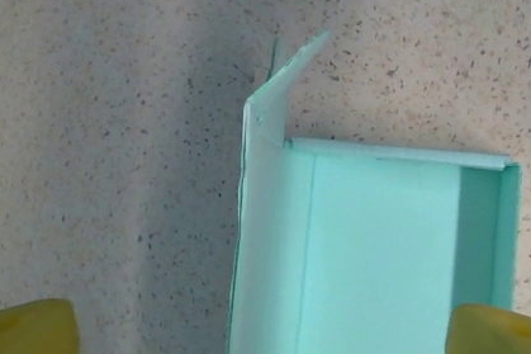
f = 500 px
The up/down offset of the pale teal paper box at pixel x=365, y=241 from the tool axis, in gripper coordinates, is 3.8 inches down.
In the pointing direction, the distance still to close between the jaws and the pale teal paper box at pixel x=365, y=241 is 6.0 inches.
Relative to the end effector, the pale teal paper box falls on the right.
